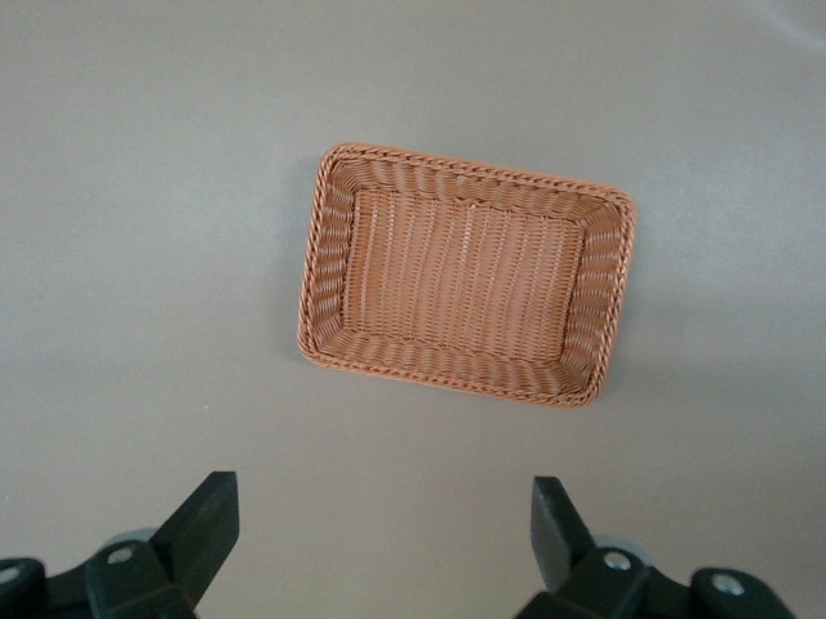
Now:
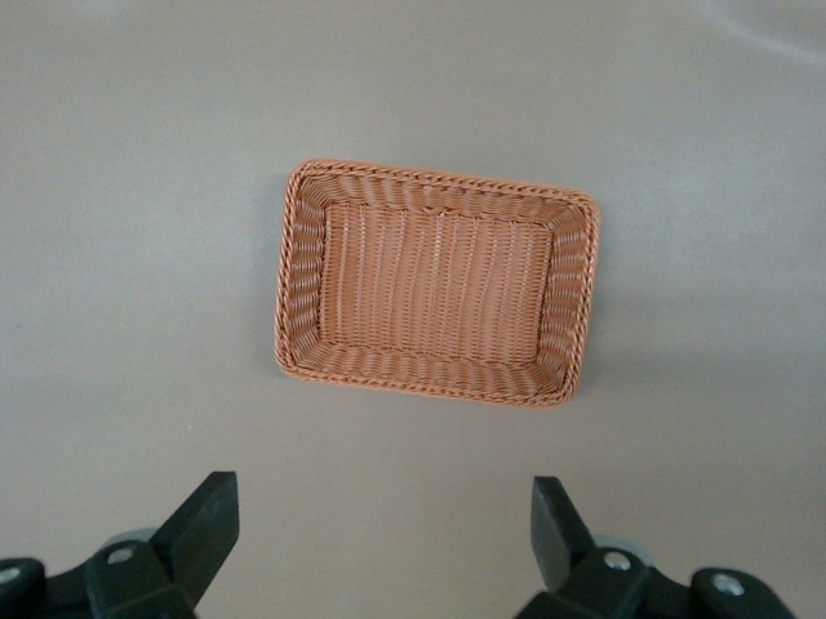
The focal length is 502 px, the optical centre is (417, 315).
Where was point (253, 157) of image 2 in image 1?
[284, 138]
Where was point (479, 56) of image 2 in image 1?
[520, 45]
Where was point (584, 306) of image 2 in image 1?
[614, 307]
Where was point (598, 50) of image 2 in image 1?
[642, 45]
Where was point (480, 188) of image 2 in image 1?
[515, 181]
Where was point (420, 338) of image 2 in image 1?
[443, 330]
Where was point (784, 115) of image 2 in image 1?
out of view
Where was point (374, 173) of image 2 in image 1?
[408, 160]
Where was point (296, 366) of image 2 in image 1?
[317, 352]
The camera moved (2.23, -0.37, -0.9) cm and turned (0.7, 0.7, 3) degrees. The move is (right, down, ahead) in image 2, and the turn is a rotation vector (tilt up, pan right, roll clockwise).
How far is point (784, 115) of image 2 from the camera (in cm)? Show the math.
Same point in image 1: out of view, so can't triangulate
Depth by eye ~ 58.4 cm
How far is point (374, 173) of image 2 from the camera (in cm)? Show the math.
Same point in image 1: (408, 160)
Lens distortion: small
Corrected for the turn = (408, 160) rotated by (-0.7, -0.7, -3) degrees = (394, 167)
Disparity in x = 394 - 374 = 20 px
Pixels from centre = 394 - 417 = -23 px
Depth = (focal length * move right - pixels from centre * move ahead) / disparity = (502 * 2.23 - (-23) * (-0.9)) / 20 = (1119.46 - 20.7) / 20 = 1098.76 / 20 = 54.9 cm
